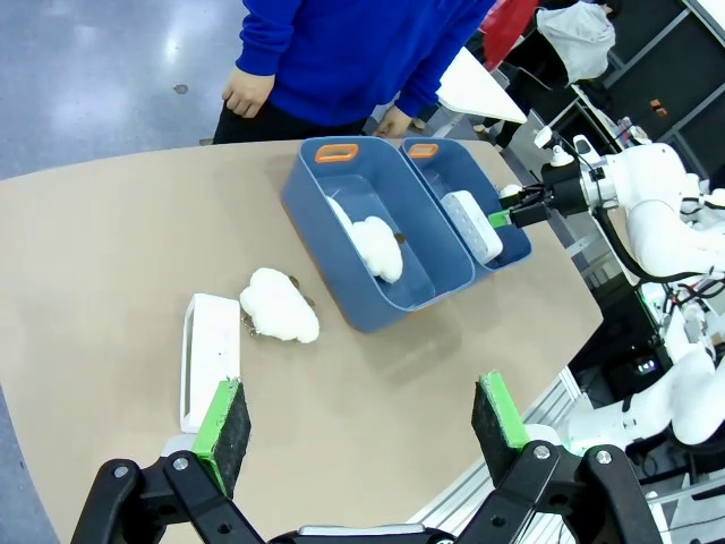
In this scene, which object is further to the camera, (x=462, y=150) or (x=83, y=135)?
(x=83, y=135)

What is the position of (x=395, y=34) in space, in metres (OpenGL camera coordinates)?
(0.060, 0.429, -0.636)

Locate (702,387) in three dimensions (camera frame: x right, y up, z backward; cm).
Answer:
(66.7, -21.3, -58.4)

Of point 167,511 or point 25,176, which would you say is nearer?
point 167,511

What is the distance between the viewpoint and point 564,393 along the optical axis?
0.98 metres

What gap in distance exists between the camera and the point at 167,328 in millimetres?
420

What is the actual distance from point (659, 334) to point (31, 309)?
2.20m

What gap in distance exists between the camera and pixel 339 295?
543 millimetres

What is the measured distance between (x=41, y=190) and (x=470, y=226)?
0.65 metres

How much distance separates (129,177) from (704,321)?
3.04 metres

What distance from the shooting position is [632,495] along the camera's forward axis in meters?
0.07

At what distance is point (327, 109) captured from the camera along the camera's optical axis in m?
0.76

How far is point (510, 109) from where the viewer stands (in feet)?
4.79

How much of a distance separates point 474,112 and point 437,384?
3.236ft

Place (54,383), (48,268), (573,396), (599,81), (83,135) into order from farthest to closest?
(599,81) > (83,135) > (573,396) > (48,268) > (54,383)

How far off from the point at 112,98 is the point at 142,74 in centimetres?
24.3

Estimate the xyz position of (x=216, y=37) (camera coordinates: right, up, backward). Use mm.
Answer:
(-858, 1422, -2045)

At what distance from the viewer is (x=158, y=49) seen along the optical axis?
176.1 centimetres

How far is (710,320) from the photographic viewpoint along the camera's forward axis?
84.00 inches

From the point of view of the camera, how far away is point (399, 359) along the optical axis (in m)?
0.57

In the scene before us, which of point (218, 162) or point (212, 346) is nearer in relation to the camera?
point (212, 346)

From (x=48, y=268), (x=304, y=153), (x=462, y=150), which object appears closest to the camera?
(x=48, y=268)

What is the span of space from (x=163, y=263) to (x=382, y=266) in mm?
289
